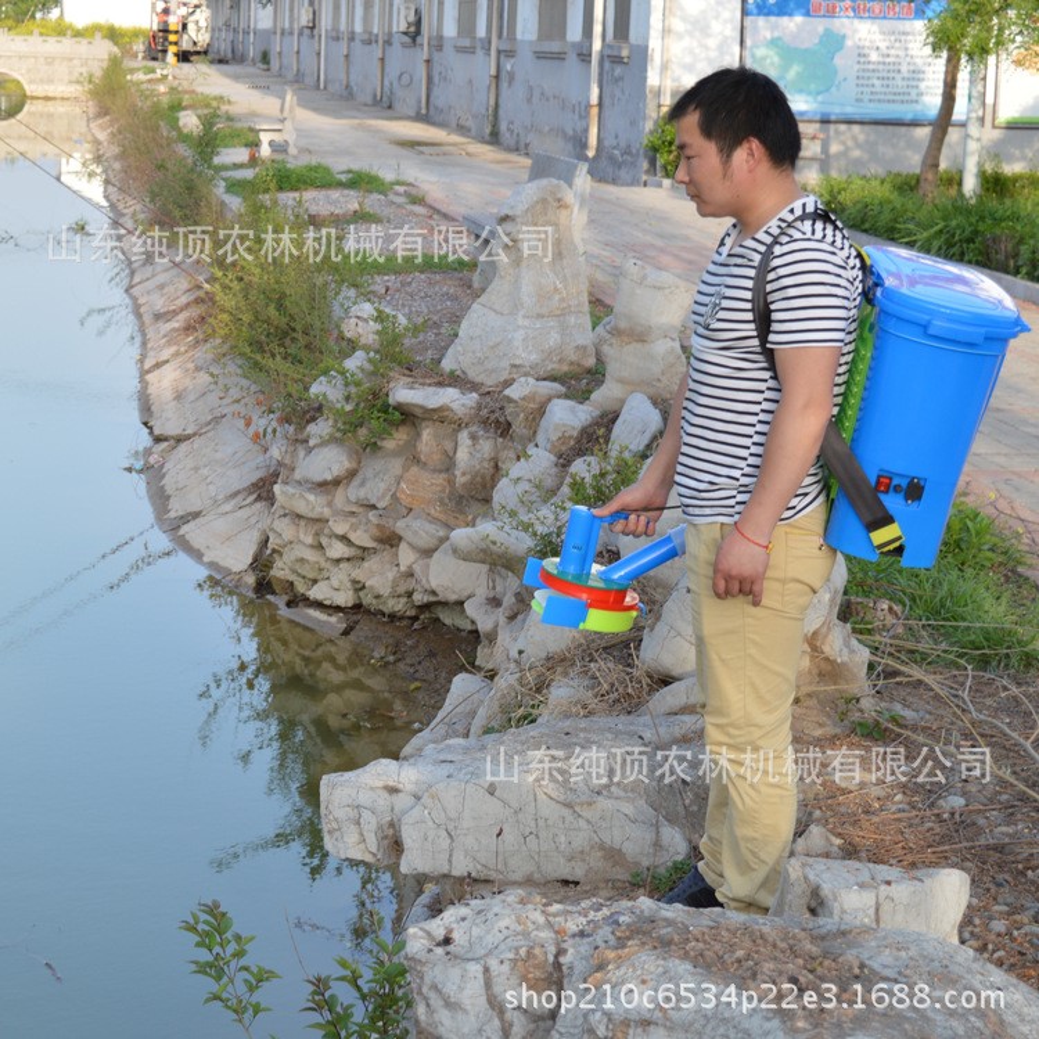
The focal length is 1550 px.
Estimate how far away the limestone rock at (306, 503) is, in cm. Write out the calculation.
Opposite edges: (273, 494), (331, 507)
True span ≈ 32.2 cm
Apparent span = √((331 - 273)² + (507 - 494)²) = 59 px
Depth = focal length · true span / apparent span = 1550 · 32.2 / 59 = 845.9 cm
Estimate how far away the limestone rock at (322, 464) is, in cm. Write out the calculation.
Opposite edges: (293, 474), (360, 460)
True span ≈ 36.7 cm
Apparent span = √((360 - 293)² + (474 - 460)²) = 68 px
Depth = focal length · true span / apparent span = 1550 · 36.7 / 68 = 836.5 cm
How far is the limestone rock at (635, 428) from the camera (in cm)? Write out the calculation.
Opposite edges: (644, 394), (615, 454)
True span ≈ 27.5 cm
Apparent span = √((644 - 615)² + (454 - 394)²) = 67 px
Depth = focal length · true span / apparent span = 1550 · 27.5 / 67 = 636.2 cm
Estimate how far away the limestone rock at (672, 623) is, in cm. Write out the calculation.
Opposite edges: (683, 575), (682, 679)
True span ≈ 30.7 cm
Apparent span = √((683 - 682)² + (679 - 575)²) = 104 px
Depth = focal length · true span / apparent span = 1550 · 30.7 / 104 = 457.5 cm
